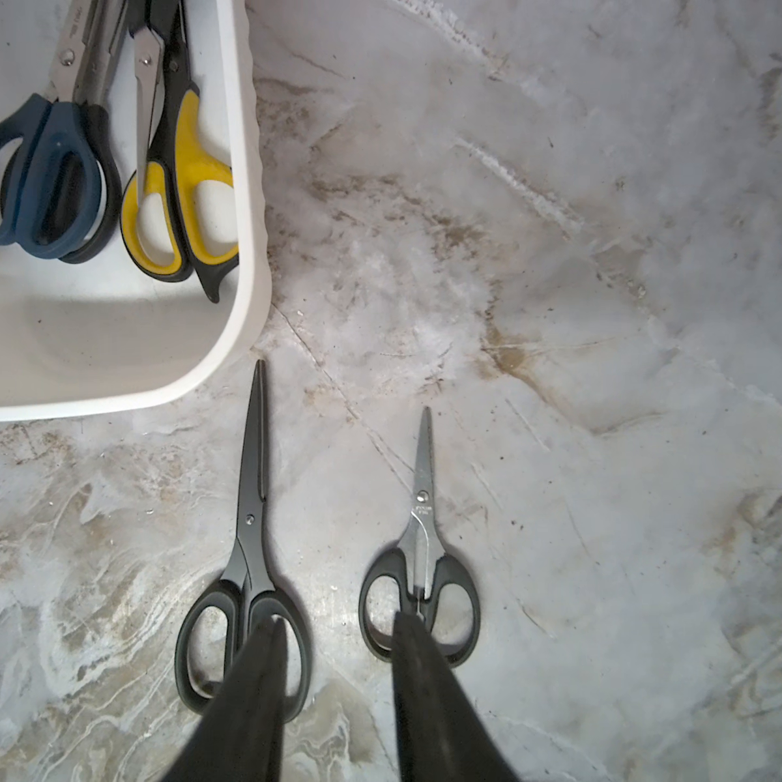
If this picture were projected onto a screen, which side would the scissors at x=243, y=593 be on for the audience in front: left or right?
left

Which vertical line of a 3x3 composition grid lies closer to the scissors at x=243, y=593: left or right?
left

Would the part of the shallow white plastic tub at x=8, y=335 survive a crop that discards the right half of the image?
yes

